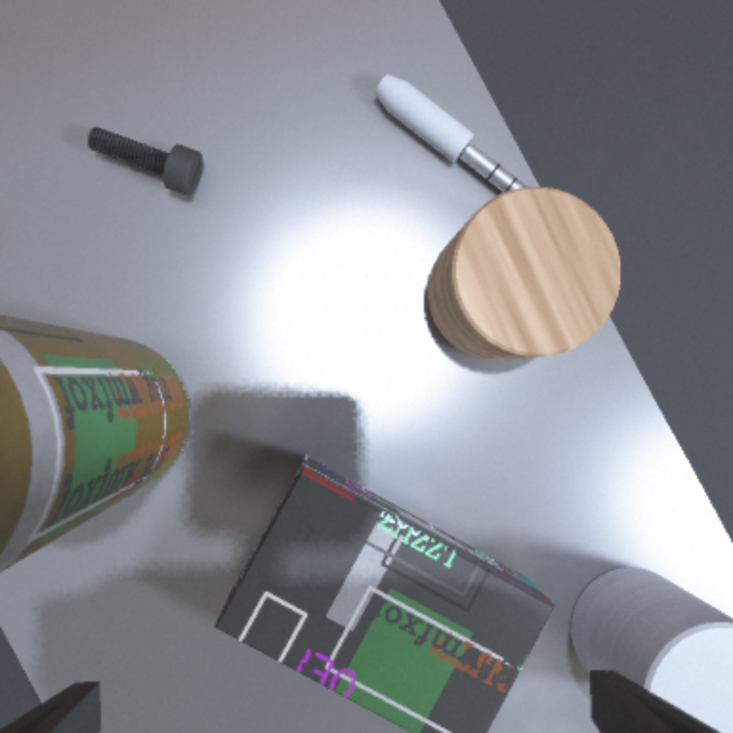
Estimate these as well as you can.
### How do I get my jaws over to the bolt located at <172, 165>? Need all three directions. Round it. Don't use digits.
Left two inches; up five inches; forward four inches.

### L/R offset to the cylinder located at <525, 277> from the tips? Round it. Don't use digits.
Right two inches.

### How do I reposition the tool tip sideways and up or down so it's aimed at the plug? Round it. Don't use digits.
Right one inch; up five inches.

